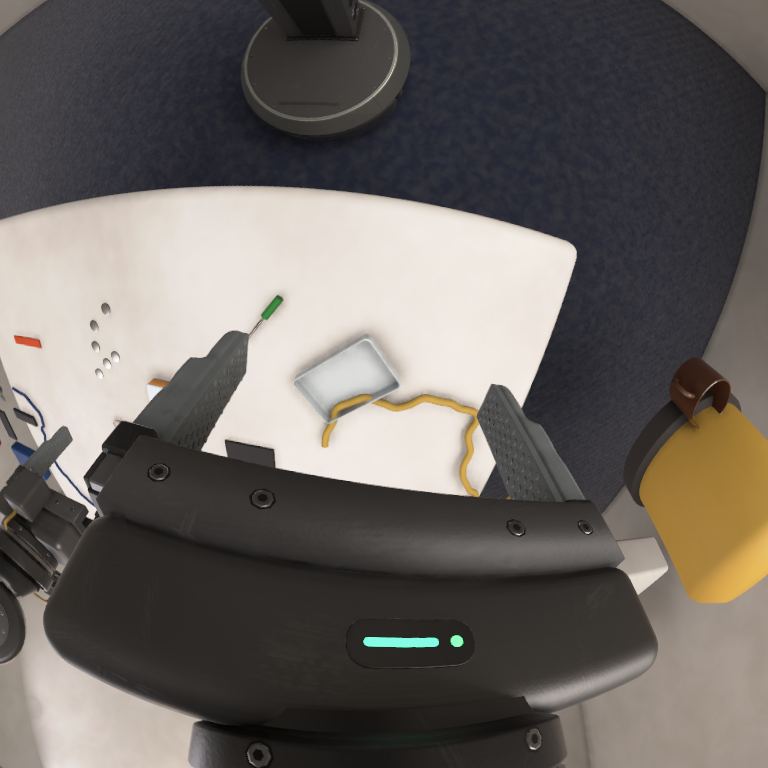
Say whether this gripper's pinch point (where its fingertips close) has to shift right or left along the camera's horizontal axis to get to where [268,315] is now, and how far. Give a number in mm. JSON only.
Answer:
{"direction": "left", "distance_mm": 202}

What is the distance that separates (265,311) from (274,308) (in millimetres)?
19

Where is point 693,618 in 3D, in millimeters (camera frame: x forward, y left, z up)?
(1000, -1676, -1270)

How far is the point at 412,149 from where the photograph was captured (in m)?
1.049

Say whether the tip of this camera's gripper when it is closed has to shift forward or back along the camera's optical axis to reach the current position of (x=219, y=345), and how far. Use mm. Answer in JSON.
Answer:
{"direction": "back", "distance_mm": 30}

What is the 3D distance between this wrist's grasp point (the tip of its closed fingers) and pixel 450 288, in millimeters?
462

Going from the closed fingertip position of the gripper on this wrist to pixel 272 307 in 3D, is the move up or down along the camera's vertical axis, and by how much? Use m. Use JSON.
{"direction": "up", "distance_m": 0.133}

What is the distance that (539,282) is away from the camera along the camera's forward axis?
0.552 meters

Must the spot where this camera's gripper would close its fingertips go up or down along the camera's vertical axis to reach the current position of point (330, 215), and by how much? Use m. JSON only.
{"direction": "up", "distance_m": 0.270}

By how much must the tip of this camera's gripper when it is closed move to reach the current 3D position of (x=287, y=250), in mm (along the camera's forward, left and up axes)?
(388, 158, 224)

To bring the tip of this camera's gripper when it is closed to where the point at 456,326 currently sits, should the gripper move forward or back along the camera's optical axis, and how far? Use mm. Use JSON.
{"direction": "forward", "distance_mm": 453}

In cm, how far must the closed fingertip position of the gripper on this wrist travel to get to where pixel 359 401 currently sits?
52.6

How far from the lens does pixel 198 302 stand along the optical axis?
1.941 feet

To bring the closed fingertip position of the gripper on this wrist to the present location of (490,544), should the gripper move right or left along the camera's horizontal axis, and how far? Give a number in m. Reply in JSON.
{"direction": "right", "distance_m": 0.027}

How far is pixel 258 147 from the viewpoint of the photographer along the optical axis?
40.96 inches

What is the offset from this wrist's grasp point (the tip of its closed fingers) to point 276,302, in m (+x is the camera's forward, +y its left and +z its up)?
(0.423, 0.183, 0.141)

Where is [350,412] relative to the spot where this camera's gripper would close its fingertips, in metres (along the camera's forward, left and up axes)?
(0.528, 0.060, -0.060)

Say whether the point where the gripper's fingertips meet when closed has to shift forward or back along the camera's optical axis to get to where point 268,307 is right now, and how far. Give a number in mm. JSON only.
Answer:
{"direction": "forward", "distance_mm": 430}

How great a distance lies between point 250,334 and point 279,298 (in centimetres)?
9.7
